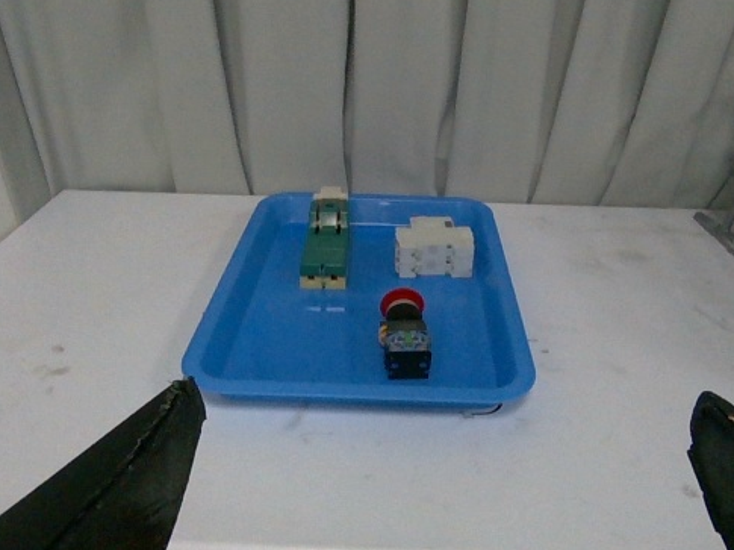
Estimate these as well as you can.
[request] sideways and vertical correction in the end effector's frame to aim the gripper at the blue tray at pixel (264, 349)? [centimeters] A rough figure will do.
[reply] Move 11 cm left and 25 cm down.
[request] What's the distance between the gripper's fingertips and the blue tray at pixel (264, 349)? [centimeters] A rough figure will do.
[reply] Distance is 43 cm.
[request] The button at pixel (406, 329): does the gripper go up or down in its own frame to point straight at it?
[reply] You'd move down.
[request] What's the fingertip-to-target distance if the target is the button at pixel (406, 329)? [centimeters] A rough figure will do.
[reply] About 38 cm from the button at pixel (406, 329).
